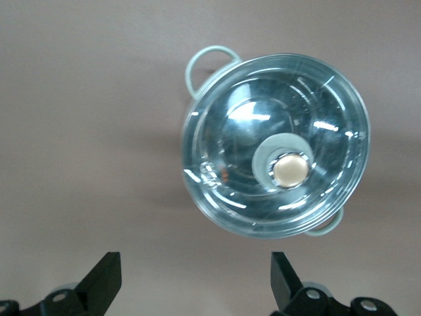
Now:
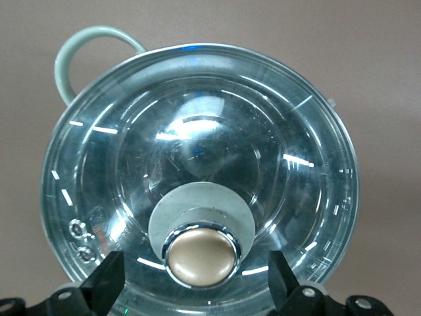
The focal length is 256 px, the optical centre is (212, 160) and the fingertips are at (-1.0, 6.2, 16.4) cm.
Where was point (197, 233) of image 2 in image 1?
[288, 157]
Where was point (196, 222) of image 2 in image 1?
[285, 152]
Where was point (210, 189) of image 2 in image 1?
[286, 136]
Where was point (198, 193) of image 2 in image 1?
[281, 139]
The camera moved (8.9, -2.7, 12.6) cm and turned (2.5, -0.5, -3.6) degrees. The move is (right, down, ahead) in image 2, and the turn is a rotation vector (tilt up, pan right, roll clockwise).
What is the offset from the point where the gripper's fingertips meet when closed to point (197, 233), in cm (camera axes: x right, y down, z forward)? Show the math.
Same point in image 1: (288, 157)
Lens distortion: small
Corrected for the turn = (288, 157) rotated by (-2.5, 0.5, 3.6) degrees = (290, 173)
Parallax in x = 290 - 197 = 93 px
Pixels from centre = 290 - 212 = 78 px
Depth = (focal length * move right - pixels from centre * move ahead) / parallax = (256 * 8.9 - 78 * 12.6) / 93 = (2278.4 - 982.8) / 93 = 1295.6 / 93 = 13.9 cm
Right of the camera = (x - centre x) * depth / focal length = (197 - 212) * 13.9 / 256 = -0.8 cm
Down from the camera = (y - centre y) * depth / focal length = (233 - 160) * 13.9 / 256 = 4.0 cm
From the fingertips = (right, down, depth) - fingertips = (-0.8, 4.0, 13.9) - (-1.0, 6.2, 16.4) = (0.2, -2.2, -2.5) cm
Would the fingertips close on that exact spot? no
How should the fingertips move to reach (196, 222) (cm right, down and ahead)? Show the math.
Same point in image 1: (285, 152)
Lens distortion: small
Corrected for the turn = (285, 152) rotated by (-2.5, 0.5, 3.6) degrees = (287, 168)
Parallax in x = 287 - 196 = 91 px
Pixels from centre = 287 - 212 = 75 px
Depth = (focal length * move right - pixels from centre * move ahead) / parallax = (256 * 8.9 - 75 * 12.6) / 91 = (2278.4 - 945) / 91 = 1333.4 / 91 = 14.7 cm
Right of the camera = (x - centre x) * depth / focal length = (196 - 212) * 14.7 / 256 = -0.9 cm
Down from the camera = (y - centre y) * depth / focal length = (222 - 160) * 14.7 / 256 = 3.6 cm
From the fingertips = (right, down, depth) - fingertips = (-0.9, 3.6, 14.7) - (-1.0, 6.2, 16.4) = (0.1, -2.6, -1.7) cm
Would the fingertips close on that exact spot? no
